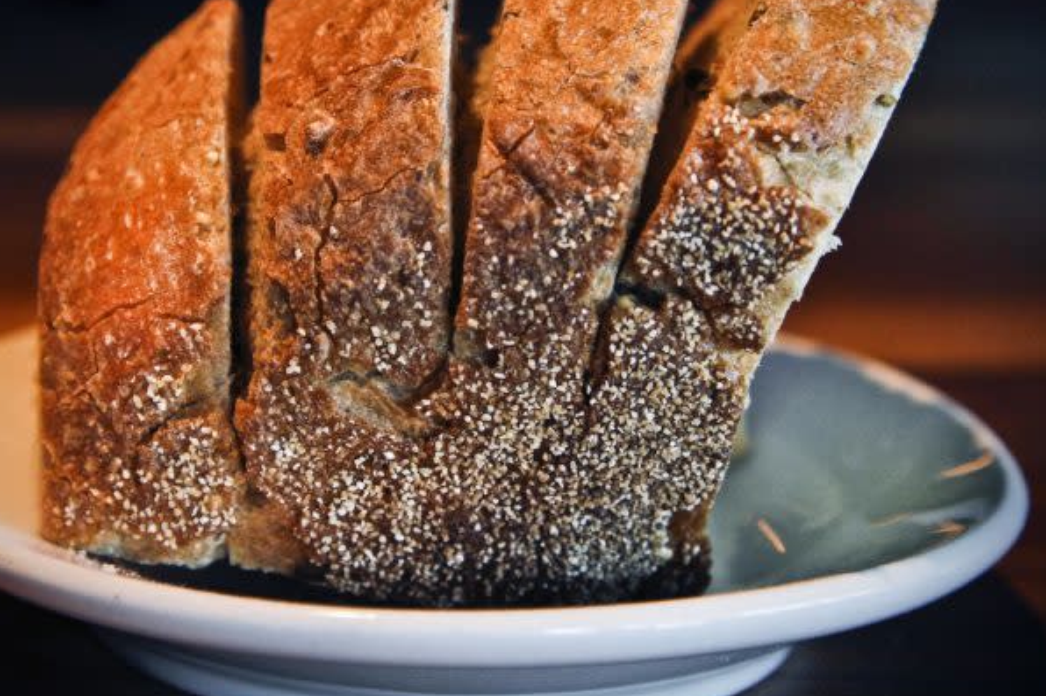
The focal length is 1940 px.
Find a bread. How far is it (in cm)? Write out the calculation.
Location: (546, 263)
Opposite edges: (48, 481), (932, 11)
Size in the image = sqrt((932 - 48)**2 + (481 - 11)**2) = 1001 px
Actual size ~ 13.9 cm
Distance from the camera = focal length * actual size / size in the image = 1940 * 13.9 / 1001 = 26.9 cm
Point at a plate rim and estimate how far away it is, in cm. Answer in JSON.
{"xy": [455, 624], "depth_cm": 24.5}
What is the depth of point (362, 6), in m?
0.276
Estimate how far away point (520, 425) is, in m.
0.271
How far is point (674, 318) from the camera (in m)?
0.265
